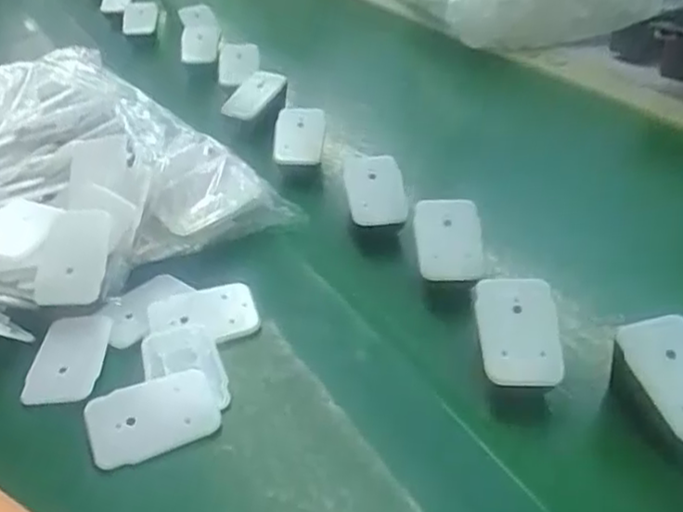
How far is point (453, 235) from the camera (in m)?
0.476
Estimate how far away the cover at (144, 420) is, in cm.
39.3
